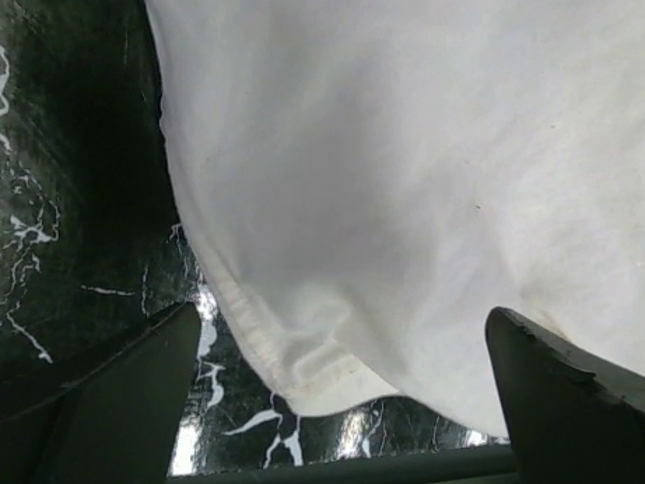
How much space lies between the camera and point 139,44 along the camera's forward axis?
156 mm

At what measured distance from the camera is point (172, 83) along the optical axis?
151 millimetres

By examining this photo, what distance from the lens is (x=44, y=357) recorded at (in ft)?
0.591

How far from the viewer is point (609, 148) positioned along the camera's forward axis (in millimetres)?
185

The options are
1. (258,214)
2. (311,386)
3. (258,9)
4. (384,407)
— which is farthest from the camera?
(384,407)

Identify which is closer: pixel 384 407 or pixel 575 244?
pixel 575 244

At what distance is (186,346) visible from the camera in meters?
0.143

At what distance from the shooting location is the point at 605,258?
0.206 metres

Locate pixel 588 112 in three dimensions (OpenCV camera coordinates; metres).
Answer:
(0.090, -0.044, 0.181)

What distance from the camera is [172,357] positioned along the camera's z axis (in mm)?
132

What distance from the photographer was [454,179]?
0.572 feet

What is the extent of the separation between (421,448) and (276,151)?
172 mm

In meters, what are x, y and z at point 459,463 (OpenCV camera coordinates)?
(0.070, 0.114, 0.274)

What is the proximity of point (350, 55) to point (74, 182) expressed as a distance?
88 mm

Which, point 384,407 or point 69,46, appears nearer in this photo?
point 69,46

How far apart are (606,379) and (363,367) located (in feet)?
0.404

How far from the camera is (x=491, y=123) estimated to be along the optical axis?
7.05 inches

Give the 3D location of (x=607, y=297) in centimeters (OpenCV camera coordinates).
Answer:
(11.4, 2.2, 21.2)

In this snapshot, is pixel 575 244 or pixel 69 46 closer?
pixel 69 46

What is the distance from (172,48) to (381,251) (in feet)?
0.266

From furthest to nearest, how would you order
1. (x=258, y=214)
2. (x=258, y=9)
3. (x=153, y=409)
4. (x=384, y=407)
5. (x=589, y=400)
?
(x=384, y=407) > (x=258, y=214) > (x=258, y=9) > (x=153, y=409) > (x=589, y=400)

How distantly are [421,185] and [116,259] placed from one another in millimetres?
99

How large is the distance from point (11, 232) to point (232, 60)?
8.3 centimetres
